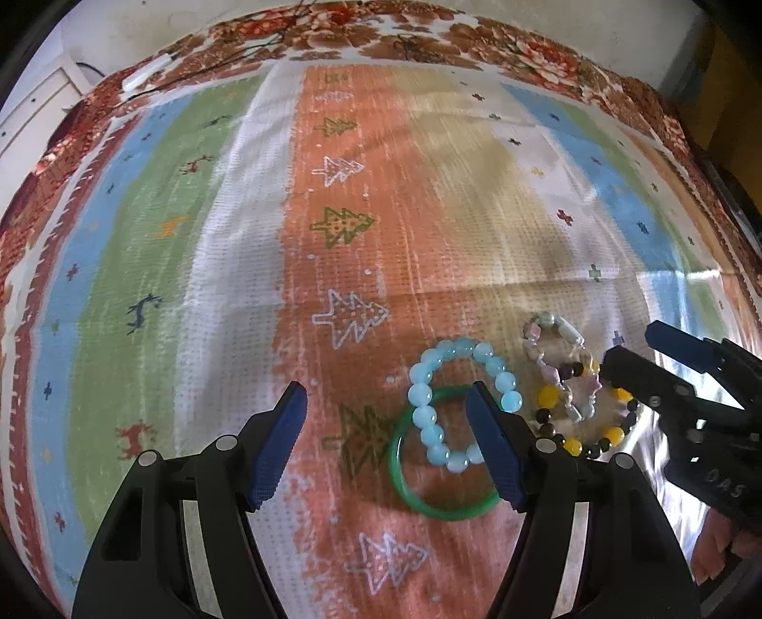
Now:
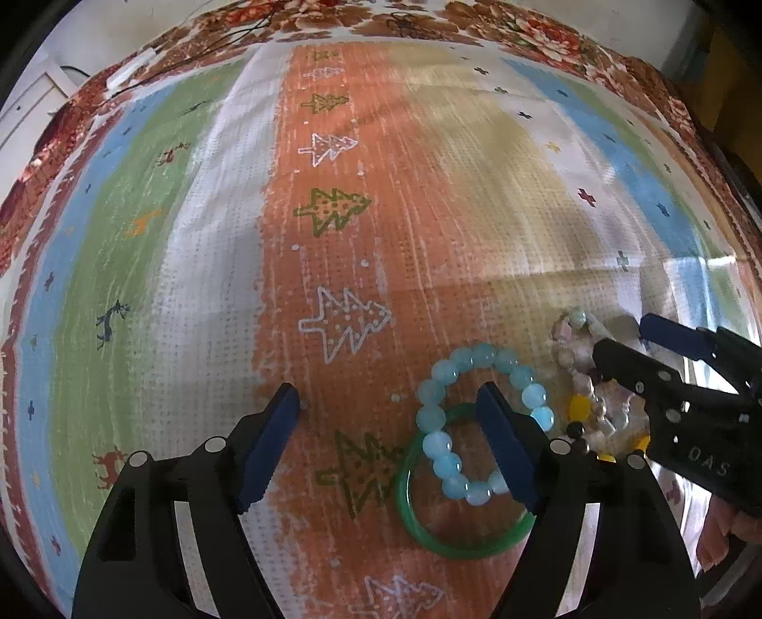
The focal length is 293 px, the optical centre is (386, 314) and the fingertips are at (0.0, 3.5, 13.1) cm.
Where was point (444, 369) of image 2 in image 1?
[431, 356]
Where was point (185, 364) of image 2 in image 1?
[213, 348]
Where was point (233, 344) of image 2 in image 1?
[256, 332]
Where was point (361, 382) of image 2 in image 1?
[362, 365]
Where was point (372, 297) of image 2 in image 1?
[373, 299]
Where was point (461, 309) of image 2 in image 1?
[446, 310]
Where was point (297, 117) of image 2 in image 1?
[311, 140]
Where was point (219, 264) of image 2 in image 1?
[244, 267]
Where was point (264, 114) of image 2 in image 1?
[280, 134]
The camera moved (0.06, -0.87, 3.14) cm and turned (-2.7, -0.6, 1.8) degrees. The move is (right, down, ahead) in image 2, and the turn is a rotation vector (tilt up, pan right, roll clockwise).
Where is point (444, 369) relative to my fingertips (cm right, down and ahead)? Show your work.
In image 1: (431, 356)
Lens distortion: small
Corrected for the turn = (431, 356) rotated by (2.7, 0.6, -1.8) degrees = (435, 341)
Disparity in y = 341 − 369 = -28 px
Pixels from centre = 341 − 314 = 27 px
Depth = (focal length × move down − pixels from centre × move ahead) ÷ disparity = (293 × (-0.87) − 27 × 3.14) ÷ (-28) = (-254.91 − 84.78) ÷ (-28) = -339.69 ÷ (-28) = 12.1 cm
Right of the camera = (x − centre x) × depth ÷ focal length = (444 − 386) × 12.1 ÷ 293 = 2.4 cm
Down from the camera = (y − centre y) × depth ÷ focal length = (369 − 314) × 12.1 ÷ 293 = 2.3 cm
From the fingertips = (right, down, depth) − fingertips = (2.4, 2.3, 12.1) − (0.0, 3.5, 13.1) = (2.4, -1.2, -1.0) cm
If I closed now, would that point be between the fingertips? maybe
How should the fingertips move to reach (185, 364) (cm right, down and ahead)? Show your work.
In image 1: (213, 348)
Lens distortion: too large to triangulate
Estimated depth ≈ 11.4 cm
Right of the camera ≈ -9.5 cm
Down from the camera ≈ 2.4 cm
From the fingertips = (right, down, depth) − fingertips = (-9.5, 2.4, 11.4) − (0.0, 3.5, 13.1) = (-9.5, -1.1, -1.7) cm
If I closed now, would that point be between the fingertips? no
